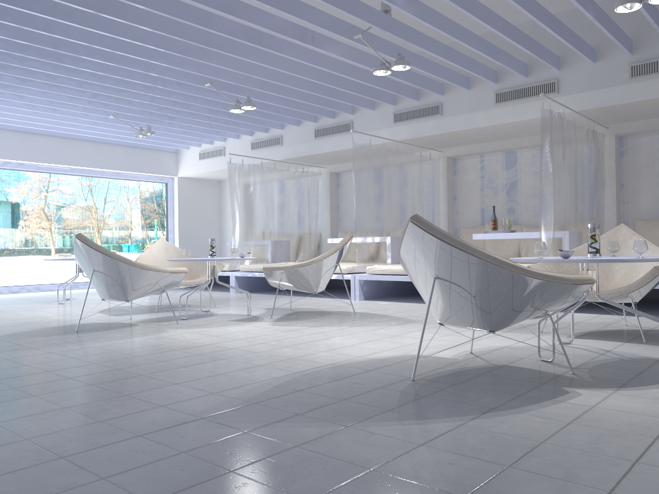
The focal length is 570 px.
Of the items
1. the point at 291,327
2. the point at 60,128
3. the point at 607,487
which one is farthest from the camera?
the point at 60,128

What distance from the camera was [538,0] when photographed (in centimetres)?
576

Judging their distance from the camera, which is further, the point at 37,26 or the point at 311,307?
the point at 311,307

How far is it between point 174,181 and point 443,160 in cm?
526

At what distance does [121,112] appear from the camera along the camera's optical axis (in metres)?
7.55

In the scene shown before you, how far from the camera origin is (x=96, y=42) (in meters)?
5.11

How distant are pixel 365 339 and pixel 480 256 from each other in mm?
1522

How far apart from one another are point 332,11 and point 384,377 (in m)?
4.50

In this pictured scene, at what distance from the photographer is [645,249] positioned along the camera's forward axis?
2844 millimetres

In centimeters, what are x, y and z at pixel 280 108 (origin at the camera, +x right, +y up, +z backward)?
(-67, 190, -780)

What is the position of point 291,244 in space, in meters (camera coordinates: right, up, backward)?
(-0.60, 0.04, -8.92)

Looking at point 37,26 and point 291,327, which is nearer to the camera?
point 291,327

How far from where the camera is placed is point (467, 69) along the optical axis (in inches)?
235

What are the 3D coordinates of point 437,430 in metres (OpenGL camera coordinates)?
(0.35, -0.61, -1.88)

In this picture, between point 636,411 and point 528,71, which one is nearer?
point 636,411

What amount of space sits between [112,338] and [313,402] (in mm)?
2268

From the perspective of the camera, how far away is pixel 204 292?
820 centimetres

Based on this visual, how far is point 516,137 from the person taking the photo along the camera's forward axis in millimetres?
7322

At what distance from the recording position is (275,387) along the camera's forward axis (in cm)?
250

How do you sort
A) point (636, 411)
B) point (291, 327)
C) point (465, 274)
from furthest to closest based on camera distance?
point (291, 327) > point (465, 274) > point (636, 411)

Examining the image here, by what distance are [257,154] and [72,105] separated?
2843 millimetres

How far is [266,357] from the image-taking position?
3.19 m

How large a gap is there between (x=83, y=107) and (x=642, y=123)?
22.6 feet
